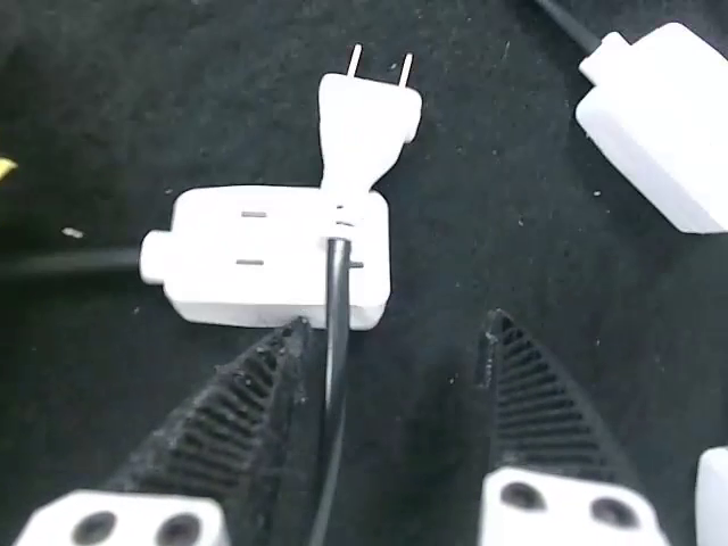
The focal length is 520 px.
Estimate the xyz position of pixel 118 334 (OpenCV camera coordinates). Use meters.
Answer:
(-0.064, 0.018, 0.138)

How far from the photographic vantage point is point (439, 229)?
0.467ft

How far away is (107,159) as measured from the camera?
13.1 cm

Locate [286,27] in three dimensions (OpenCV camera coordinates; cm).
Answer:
(-1.8, -6.0, 13.1)

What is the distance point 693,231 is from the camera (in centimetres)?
13.7

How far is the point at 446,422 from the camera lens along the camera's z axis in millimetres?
151

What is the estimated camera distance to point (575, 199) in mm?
145

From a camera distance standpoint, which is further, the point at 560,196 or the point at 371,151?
the point at 560,196

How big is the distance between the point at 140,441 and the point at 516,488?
104 millimetres

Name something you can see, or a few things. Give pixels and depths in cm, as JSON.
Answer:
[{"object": "loose two-prong plug", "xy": [366, 120], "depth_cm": 11.9}, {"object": "white outlet socket", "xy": [267, 256], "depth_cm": 12.0}]

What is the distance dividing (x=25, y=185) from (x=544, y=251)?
138mm

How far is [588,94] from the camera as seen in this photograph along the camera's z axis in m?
0.137

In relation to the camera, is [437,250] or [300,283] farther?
[437,250]

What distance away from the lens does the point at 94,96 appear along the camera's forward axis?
0.421 feet

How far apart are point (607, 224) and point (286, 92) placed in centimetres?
9.6

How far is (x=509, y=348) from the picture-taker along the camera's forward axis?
0.123 metres

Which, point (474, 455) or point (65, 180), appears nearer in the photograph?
point (65, 180)

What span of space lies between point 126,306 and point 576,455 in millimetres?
112
